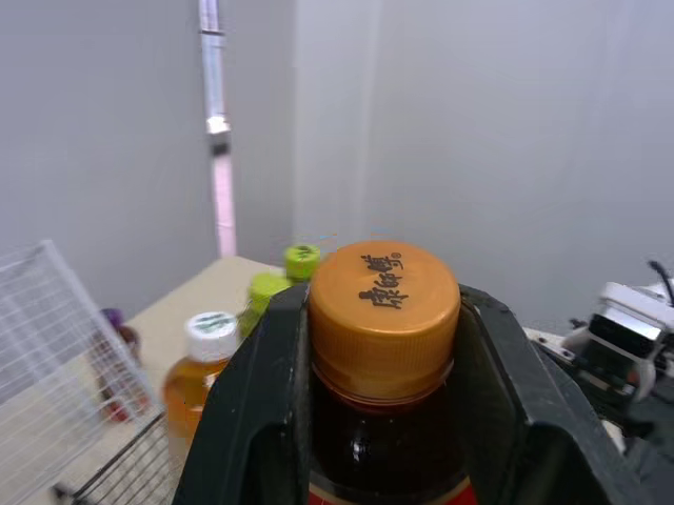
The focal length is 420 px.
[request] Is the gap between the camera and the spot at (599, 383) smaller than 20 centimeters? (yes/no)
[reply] No.
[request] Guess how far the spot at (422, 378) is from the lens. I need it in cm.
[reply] The spot at (422, 378) is at a depth of 7.4 centimeters.
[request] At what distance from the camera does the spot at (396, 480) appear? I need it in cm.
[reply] The spot at (396, 480) has a depth from the camera of 7.9 centimeters.
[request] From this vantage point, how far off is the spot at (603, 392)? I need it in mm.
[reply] The distance from the camera to the spot at (603, 392) is 297 millimeters.
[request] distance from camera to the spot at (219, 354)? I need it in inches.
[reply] The distance between the lens and the spot at (219, 354) is 9.8 inches.
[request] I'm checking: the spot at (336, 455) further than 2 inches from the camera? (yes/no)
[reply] Yes.
